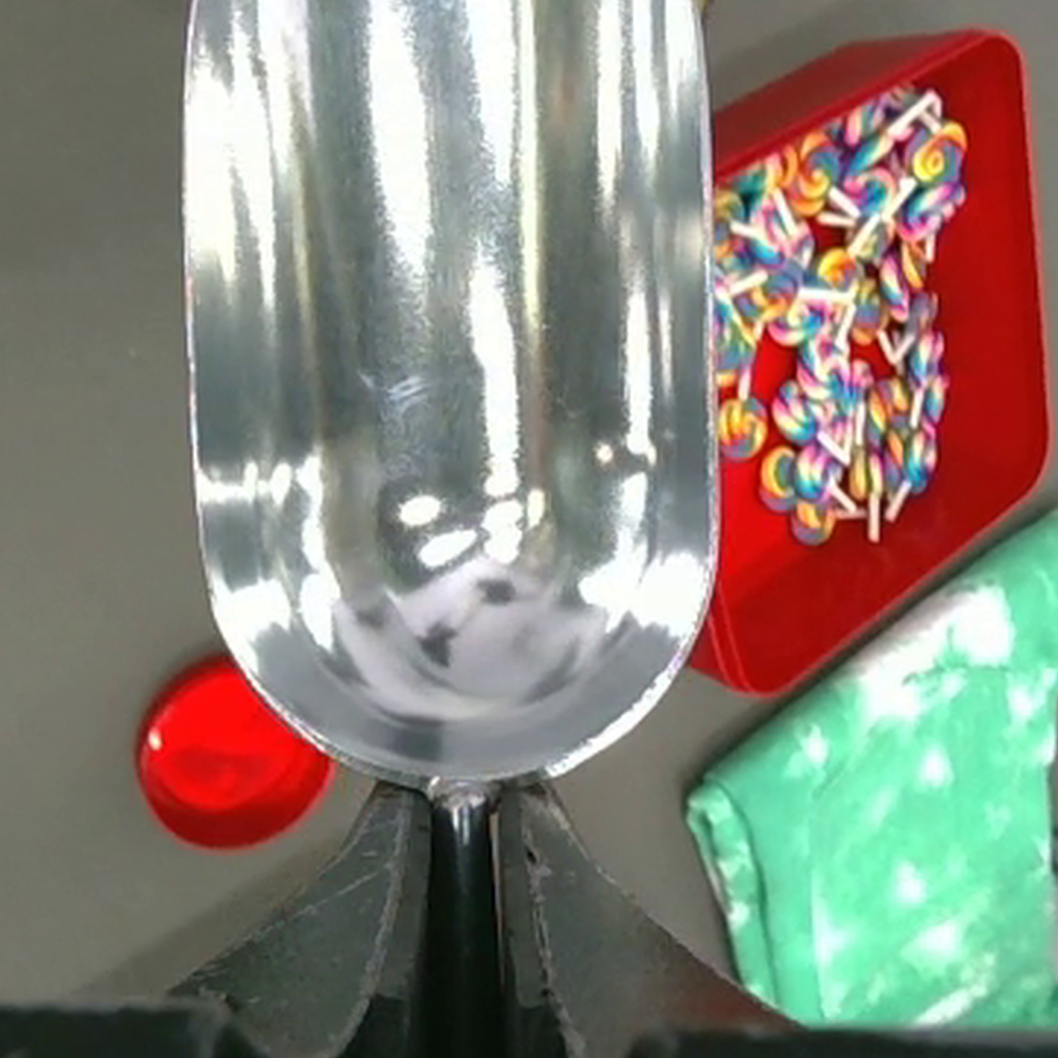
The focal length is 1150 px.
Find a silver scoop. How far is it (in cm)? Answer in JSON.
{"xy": [449, 109], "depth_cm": 11.9}
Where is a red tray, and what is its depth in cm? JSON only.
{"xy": [792, 605], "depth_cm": 46.4}
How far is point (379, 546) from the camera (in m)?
0.123
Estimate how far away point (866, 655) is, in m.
0.518
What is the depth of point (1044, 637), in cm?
56.0
